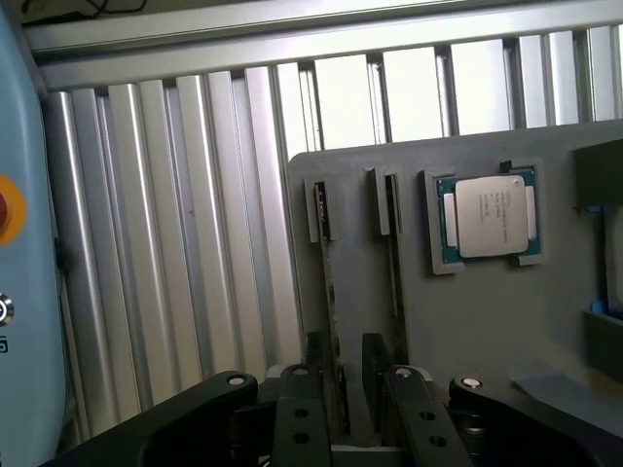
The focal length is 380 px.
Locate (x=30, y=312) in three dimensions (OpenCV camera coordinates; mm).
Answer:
(-139, 37, 188)

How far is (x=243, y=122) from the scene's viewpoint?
22.6cm

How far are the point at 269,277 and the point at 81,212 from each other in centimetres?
11.8

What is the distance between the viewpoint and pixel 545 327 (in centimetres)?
22.1

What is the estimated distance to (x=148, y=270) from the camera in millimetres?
228

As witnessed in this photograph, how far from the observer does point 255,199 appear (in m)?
0.227

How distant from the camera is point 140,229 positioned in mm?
227

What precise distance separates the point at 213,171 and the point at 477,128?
0.156 m

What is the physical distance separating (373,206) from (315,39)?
4.05 inches

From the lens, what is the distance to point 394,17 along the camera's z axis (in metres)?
0.222

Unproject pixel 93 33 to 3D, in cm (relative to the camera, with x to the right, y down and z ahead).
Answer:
(-12.5, -11.8, 21.8)

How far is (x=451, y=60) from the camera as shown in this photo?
8.75 inches

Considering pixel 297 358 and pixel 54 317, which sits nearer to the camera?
pixel 54 317

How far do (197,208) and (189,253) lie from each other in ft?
0.090

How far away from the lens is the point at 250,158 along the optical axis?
227 mm

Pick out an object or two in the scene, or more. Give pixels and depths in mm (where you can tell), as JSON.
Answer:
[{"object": "CPU chip", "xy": [487, 217], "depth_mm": 203}, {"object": "grey holder plate", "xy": [487, 321], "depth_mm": 221}, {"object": "ram", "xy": [332, 282]}]

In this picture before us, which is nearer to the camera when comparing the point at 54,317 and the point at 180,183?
the point at 54,317

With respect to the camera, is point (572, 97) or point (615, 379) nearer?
point (615, 379)
